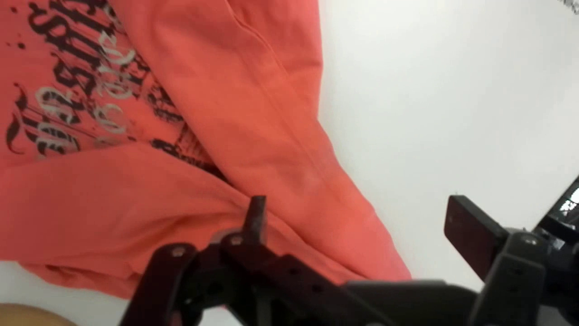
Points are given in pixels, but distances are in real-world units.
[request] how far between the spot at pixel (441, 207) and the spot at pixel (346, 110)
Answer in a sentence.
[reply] It's about 12.7 centimetres.
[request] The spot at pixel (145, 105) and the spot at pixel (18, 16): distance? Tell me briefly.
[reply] Around 9.8 centimetres, point to point.
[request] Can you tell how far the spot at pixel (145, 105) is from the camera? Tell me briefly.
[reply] Estimated at 24.7 centimetres.
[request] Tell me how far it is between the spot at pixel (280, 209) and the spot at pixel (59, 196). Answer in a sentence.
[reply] I'd say 16.6 centimetres.
